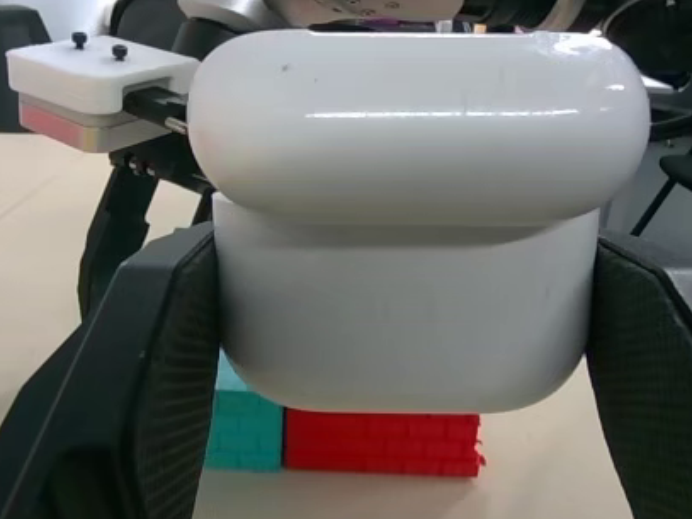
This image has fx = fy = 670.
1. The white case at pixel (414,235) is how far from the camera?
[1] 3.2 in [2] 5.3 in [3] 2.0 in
[1]
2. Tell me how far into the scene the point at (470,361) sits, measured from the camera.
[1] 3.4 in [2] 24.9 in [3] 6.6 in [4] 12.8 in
[1]
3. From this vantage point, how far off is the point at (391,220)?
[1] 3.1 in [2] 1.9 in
[1]
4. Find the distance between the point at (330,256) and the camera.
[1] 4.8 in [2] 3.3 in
[2]
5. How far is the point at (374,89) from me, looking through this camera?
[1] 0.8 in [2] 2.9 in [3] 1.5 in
[2]
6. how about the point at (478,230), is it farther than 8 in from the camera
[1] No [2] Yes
[1]
